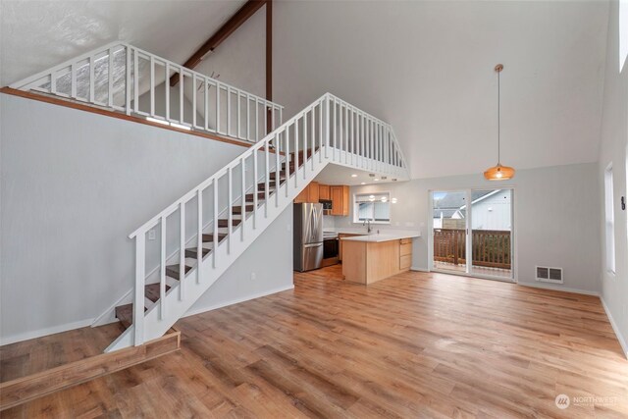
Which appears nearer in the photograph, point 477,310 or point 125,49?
point 125,49

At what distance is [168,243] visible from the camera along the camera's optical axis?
3.55 m

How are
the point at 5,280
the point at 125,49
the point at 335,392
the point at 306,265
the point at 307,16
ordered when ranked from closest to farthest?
the point at 335,392 → the point at 5,280 → the point at 125,49 → the point at 307,16 → the point at 306,265

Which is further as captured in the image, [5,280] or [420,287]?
[420,287]

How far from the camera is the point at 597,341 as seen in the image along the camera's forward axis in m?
2.93

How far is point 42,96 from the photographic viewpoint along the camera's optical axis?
2.71 metres

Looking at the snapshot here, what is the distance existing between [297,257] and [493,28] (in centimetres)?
528

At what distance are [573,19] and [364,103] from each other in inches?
120

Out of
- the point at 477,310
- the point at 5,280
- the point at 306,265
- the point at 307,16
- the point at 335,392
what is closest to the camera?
the point at 335,392

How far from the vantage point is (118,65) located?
4078mm

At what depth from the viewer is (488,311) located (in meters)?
3.85

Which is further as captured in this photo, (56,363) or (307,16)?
(307,16)

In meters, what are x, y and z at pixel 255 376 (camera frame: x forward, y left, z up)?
(2.30, 0.48, -1.38)

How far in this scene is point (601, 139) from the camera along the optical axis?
163 inches

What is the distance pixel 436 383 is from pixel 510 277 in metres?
4.75

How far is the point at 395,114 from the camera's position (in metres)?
5.36

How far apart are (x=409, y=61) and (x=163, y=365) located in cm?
515

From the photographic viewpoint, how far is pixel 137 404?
6.39 ft

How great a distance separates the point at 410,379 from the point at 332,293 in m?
2.47

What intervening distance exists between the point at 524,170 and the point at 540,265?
1832 millimetres

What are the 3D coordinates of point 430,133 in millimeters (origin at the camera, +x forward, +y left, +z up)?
(5352, -2239, 1455)

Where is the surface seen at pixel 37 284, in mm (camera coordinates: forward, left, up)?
(2717, 2700, -729)

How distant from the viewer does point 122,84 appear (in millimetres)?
4906
